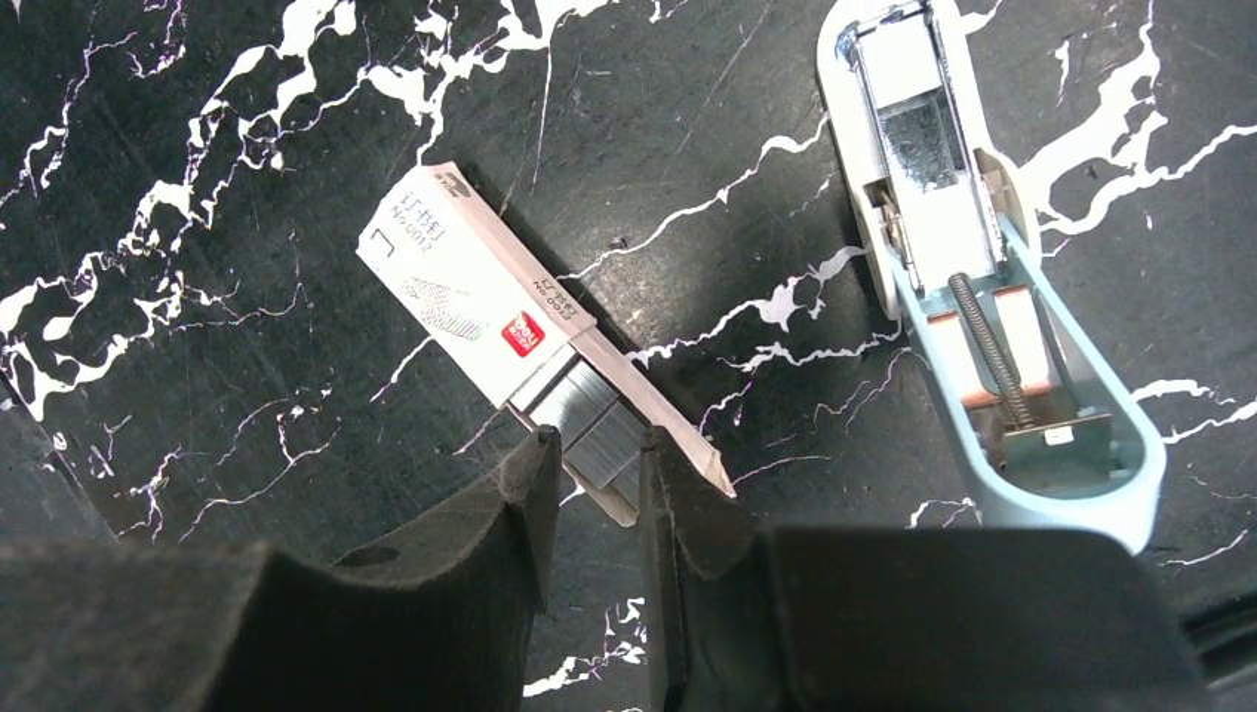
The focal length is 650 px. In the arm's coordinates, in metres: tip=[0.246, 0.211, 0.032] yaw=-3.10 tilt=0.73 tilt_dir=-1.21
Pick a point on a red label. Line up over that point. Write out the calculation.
Red label: at (521, 333)
Going straight down, the gripper lands at: (603, 431)
Error right in the picture ≈ -0.018 m
Error up in the picture ≈ 0.024 m
Picture right, in the arm's axes = (cos(yaw), sin(yaw)) = (cos(-3.10), sin(-3.10)) = (-0.999, -0.042)
Picture up, in the arm's axes = (-sin(yaw), cos(yaw)) = (0.042, -0.999)
Move = error right × picture right + error up × picture up = -0.018 × (-0.999, -0.042) + 0.024 × (0.042, -0.999) = (0.019, -0.023) m
Goal = tip + move = (0.246, 0.211) + (0.019, -0.023) = (0.265, 0.188) m
Distance to move = √(0.019² + (-0.023)²) = 0.030 m
Lined up already (within 0.02 m)? 0.030 ≥ 0.02, so no
